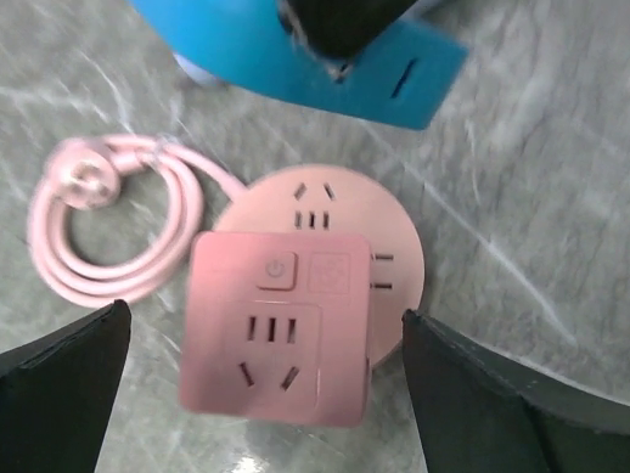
Of the button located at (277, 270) and the pale-blue power strip, the object farther from the gripper's fingertips is the pale-blue power strip.
For the plug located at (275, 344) versus the pale-blue power strip in the camera frame, the vertical direction is down.
The depth of the plug relative to the pale-blue power strip, from the camera's perspective: farther.
